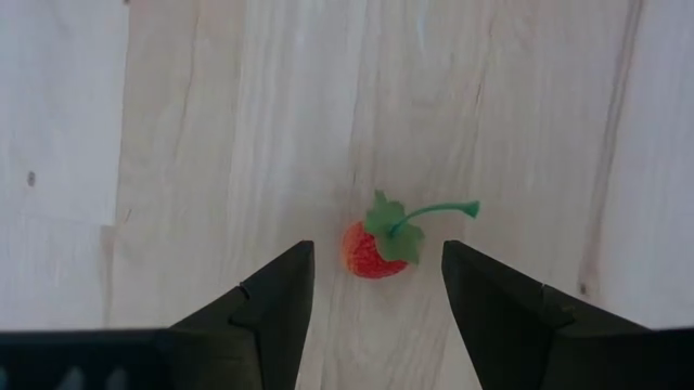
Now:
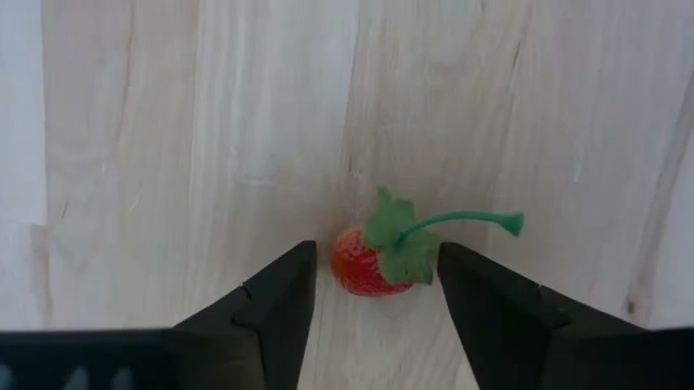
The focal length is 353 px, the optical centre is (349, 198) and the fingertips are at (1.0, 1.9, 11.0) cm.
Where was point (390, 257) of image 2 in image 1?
[385, 241]
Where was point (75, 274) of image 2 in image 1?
[132, 268]
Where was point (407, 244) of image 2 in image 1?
[398, 233]
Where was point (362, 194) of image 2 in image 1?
[363, 199]
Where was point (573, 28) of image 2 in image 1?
[517, 74]
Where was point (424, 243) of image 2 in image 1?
[413, 232]
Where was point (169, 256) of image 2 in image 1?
[209, 252]
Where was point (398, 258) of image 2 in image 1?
[391, 241]
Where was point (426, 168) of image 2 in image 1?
[413, 178]
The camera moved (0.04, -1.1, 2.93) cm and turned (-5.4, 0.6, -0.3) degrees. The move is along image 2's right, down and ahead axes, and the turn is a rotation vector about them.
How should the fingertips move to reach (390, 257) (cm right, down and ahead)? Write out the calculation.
In image 1: (385, 241)
Lens distortion: small
Corrected for the turn = (385, 241) rotated by (5.4, -0.6, 0.3) degrees = (381, 208)
Disparity in y = 208 - 257 = -49 px
Pixels from centre = 208 - 198 = 10 px
Depth = (focal length · move down - pixels from centre · move ahead) / disparity = (353 · (-1.1) - 10 · 2.93) / (-49) = (-388.3 - 29.3) / (-49) = -417.6 / (-49) = 8.5 cm
Right of the camera = (x - centre x) · depth / focal length = (390 - 349) · 8.5 / 353 = 1.0 cm
Down from the camera = (y - centre y) · depth / focal length = (257 - 198) · 8.5 / 353 = 1.4 cm
Offset = (right, down, depth) - fingertips = (1.0, 1.4, 8.5) - (1.0, 1.9, 11.0) = (0.0, -0.5, -2.5) cm
Between the fingers? maybe
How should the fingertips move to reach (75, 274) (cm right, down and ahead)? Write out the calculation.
In image 1: (132, 268)
Lens distortion: small
Corrected for the turn = (132, 268) rotated by (5.4, -0.6, 0.3) degrees = (130, 233)
Disparity in x = 130 - 75 = 55 px
Pixels from centre = 130 - 349 = -219 px
Depth = (focal length · move right - pixels from centre · move ahead) / disparity = (353 · 0.04 - (-219) · 2.93) / 55 = (14.12 - (-641.67)) / 55 = 655.79 / 55 = 11.9 cm
Right of the camera ≈ -9.4 cm
Down from the camera ≈ 2.6 cm
Offset = (right, down, depth) - fingertips = (-9.4, 2.6, 11.9) - (1.0, 1.9, 11.0) = (-10.4, 0.7, 0.9) cm
Between the fingers? no
